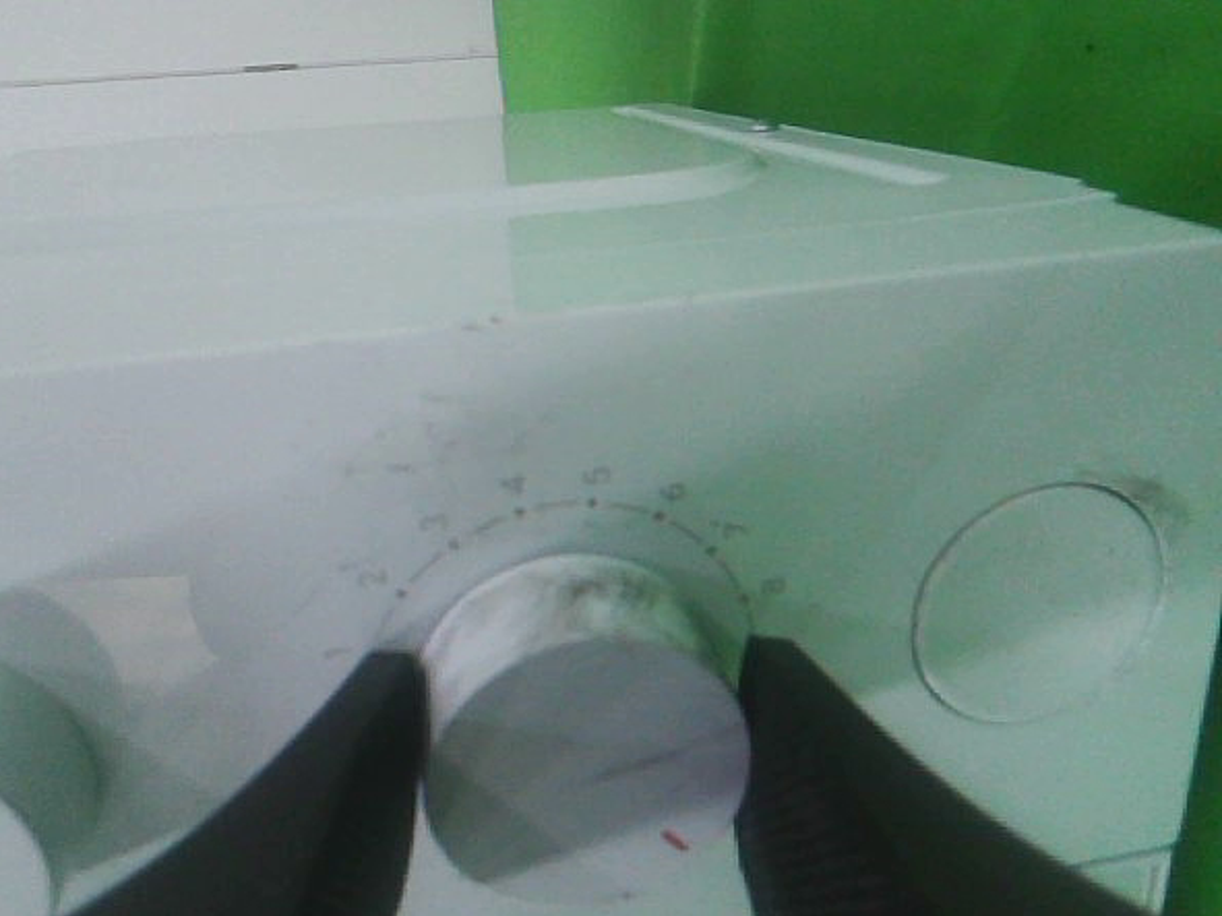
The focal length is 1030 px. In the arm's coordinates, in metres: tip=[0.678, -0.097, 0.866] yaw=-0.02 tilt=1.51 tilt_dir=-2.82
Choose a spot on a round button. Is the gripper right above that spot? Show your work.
Round button: at (1036, 598)
Where the gripper would land: (562, 724)
Offset right in the image ≈ -0.015 m (as if seen from straight overhead; perspective puts the point's pixel right of the landing spot)
Offset up in the image ≈ 0.002 m
Image right, in the arm's axes = (cos(yaw), sin(yaw)) = (cos(-0.02), sin(-0.02)) = (1.000, -0.020)
Image up, in the arm's axes = (-sin(yaw), cos(yaw)) = (0.020, 1.000)
Move = offset right × image right + offset up × image up = -0.015 × (1.000, -0.020) + 0.002 × (0.020, 1.000) = (-0.015, 0.002) m
Goal = tip + move = (0.678, -0.097) + (-0.015, 0.002) = (0.663, -0.095) m
Length of the move = √((-0.015)² + 0.002²) = 0.015 m
Lined up (within 0.02 m)? 0.015 < 0.02, so yes
